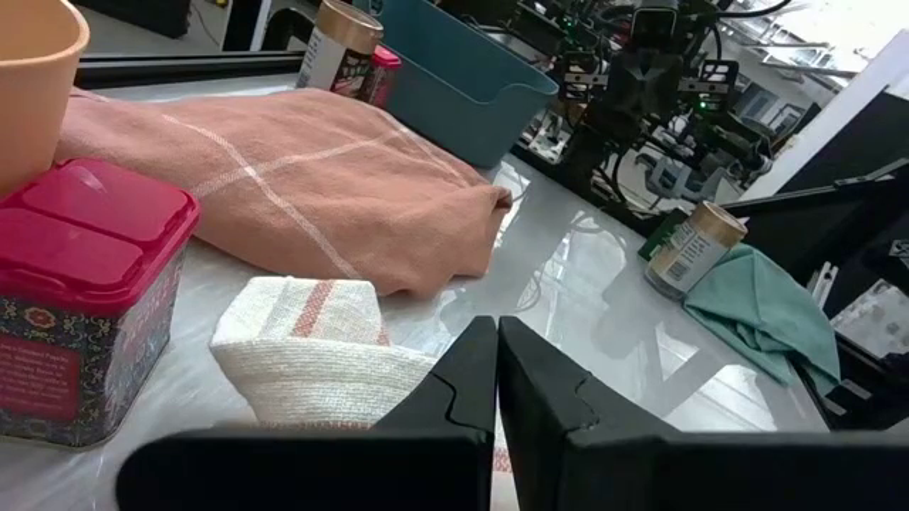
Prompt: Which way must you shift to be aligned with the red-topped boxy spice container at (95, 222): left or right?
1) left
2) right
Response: 1)

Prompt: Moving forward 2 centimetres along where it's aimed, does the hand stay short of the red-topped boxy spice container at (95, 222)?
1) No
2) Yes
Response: 2)

